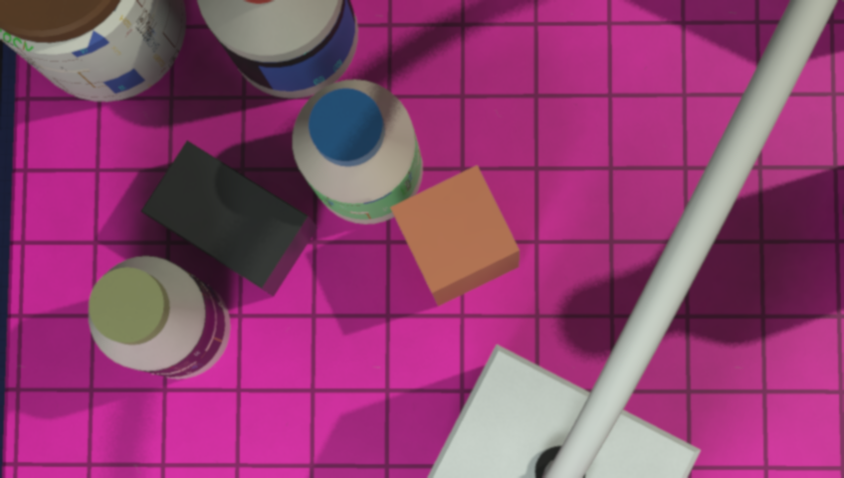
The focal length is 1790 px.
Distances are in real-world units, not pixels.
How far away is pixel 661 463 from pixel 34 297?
0.308 m

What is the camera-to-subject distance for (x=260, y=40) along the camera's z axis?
743 mm

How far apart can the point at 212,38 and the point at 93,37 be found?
11.1cm

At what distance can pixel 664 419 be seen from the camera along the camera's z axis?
0.808m

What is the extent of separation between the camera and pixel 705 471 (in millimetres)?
804

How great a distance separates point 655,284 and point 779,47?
0.078 meters

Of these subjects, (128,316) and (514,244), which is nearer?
(128,316)

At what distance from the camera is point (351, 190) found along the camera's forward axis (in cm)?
74.7

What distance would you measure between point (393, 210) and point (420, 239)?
17 mm

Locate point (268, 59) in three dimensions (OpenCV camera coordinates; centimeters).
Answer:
(-6.5, -7.6, 75.7)

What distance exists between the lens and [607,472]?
69.9cm

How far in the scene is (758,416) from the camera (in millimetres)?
806

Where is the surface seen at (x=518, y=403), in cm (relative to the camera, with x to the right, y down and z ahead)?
(3.8, 6.5, 70.5)

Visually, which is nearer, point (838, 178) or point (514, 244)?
point (514, 244)

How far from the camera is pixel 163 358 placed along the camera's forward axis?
73.8cm

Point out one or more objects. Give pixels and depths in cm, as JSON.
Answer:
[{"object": "bottle", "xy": [357, 150], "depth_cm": 72.1}]

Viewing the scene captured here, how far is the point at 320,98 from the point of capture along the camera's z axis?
724mm

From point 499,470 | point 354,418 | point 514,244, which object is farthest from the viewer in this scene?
point 354,418
